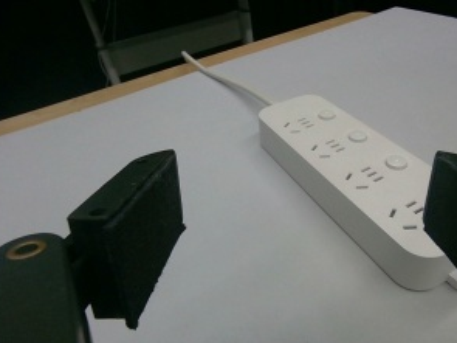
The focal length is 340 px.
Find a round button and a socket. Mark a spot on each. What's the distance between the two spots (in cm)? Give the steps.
Round button: at (395, 160), depth ≈ 23.8 cm
Socket: at (361, 176), depth ≈ 23.1 cm
Gap in the image plane ≈ 2.8 cm
Depth gap = 23.8 - 23.1 = 0.7 cm
Total distance = √(gap in the image plane² + depth gap²) = √(2.8² + 0.7²) = 2.9 cm
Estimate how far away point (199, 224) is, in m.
0.250
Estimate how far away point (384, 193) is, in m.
0.217
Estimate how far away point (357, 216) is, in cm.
21.4
